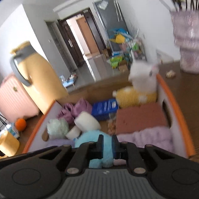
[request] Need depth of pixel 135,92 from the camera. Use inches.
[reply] ~10.0 in
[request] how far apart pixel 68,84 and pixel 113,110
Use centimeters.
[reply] ~275.0 cm
